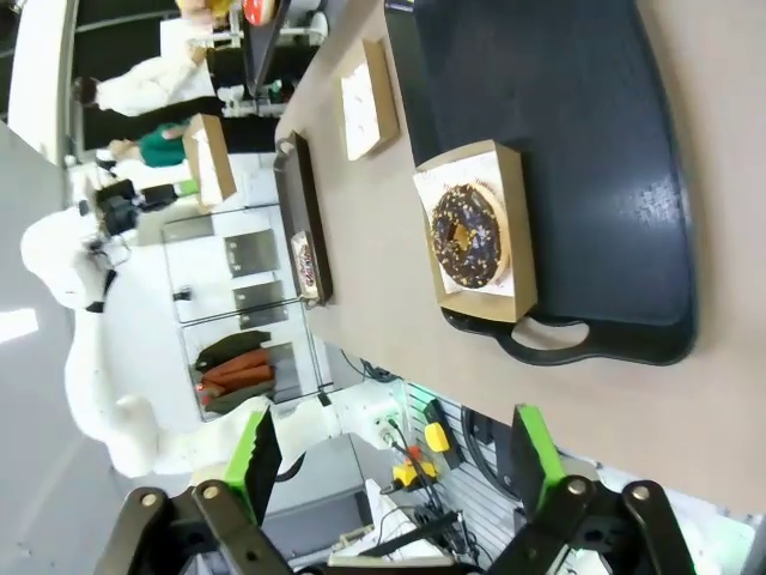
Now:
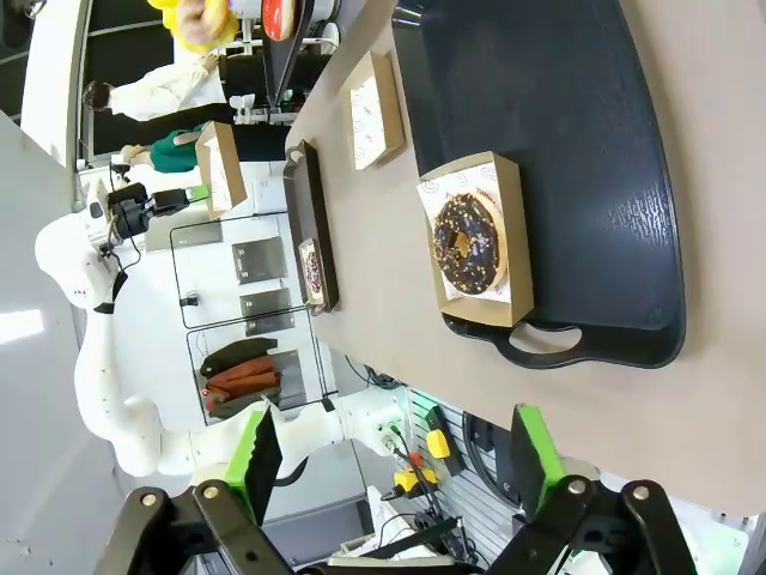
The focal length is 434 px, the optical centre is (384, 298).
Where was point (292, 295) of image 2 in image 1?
[285, 287]
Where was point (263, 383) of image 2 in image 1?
[258, 377]
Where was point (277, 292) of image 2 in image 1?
[269, 285]
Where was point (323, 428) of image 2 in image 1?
[320, 422]
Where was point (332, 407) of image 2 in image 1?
[328, 402]
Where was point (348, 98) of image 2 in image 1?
[339, 88]
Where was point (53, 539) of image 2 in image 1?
[52, 540]
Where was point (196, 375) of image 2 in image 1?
[191, 370]
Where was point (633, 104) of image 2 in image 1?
[642, 91]
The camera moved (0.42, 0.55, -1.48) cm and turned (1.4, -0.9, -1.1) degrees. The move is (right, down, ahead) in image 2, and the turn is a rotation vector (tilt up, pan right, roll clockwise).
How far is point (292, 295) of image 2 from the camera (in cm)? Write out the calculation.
Same point in image 1: (285, 287)
Lens distortion: small
With the camera's turn undone = (285, 287) rotated by (-1.4, 0.9, 1.1) degrees = (292, 296)
Parallax in y = 296 - 295 = 1 px, too small to triangulate
Estimated depth ≈ 452.0 cm
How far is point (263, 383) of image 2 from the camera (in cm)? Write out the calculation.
Same point in image 1: (258, 377)
Lens distortion: small
With the camera's turn undone = (258, 377) rotated by (-1.4, 0.9, 1.1) degrees = (263, 385)
Parallax in y = 385 - 383 = 2 px, too small to triangulate
Estimated depth ≈ 409.9 cm
